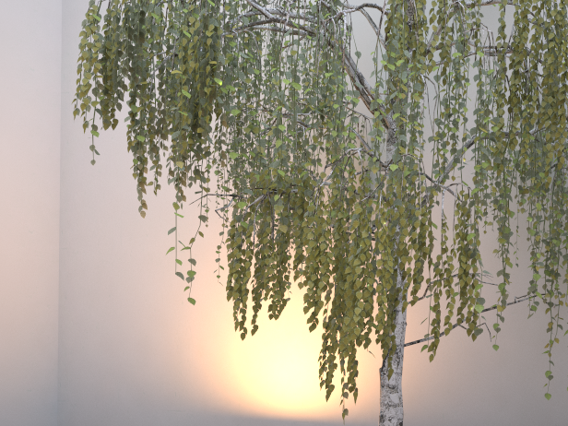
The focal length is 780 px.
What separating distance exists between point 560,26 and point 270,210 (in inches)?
42.3

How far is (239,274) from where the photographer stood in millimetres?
2657

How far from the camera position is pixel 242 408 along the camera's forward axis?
14.2 ft

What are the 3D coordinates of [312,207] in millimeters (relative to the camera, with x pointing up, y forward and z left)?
(18, 2411, -75)

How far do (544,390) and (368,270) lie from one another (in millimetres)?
1735

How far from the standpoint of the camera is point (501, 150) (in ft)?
8.35

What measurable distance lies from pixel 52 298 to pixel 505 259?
126 inches

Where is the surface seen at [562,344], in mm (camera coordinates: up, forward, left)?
(-593, 3415, -1249)

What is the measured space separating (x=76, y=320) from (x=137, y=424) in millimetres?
713

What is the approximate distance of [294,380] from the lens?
4180 mm

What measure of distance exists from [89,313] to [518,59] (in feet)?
10.4

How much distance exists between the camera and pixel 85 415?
16.1ft

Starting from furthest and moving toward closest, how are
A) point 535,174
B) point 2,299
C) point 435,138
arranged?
point 2,299
point 535,174
point 435,138

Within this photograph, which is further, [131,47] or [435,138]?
[131,47]

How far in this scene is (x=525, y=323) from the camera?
3.52 m

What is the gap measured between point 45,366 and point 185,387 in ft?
2.90

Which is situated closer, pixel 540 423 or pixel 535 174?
pixel 535 174

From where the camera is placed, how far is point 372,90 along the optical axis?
2.28 m

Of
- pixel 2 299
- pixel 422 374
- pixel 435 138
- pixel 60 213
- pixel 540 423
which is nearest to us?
pixel 435 138

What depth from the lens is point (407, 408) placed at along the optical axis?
382 cm

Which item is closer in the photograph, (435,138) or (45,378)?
(435,138)

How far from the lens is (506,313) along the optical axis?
11.7 ft

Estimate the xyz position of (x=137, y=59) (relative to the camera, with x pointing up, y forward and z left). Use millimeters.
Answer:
(453, 2697, 427)
